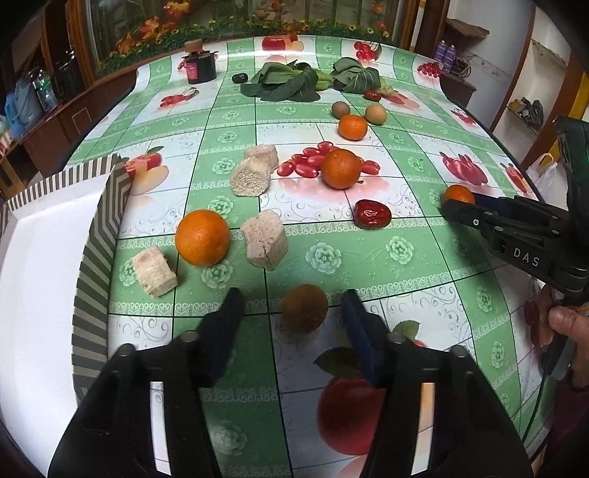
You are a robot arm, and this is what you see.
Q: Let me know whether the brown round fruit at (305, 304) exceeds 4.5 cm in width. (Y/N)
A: N
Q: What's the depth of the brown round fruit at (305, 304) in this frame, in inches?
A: 4.3 in
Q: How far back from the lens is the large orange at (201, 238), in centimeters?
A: 11.6 cm
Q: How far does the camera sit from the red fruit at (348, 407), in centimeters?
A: 9.4 cm
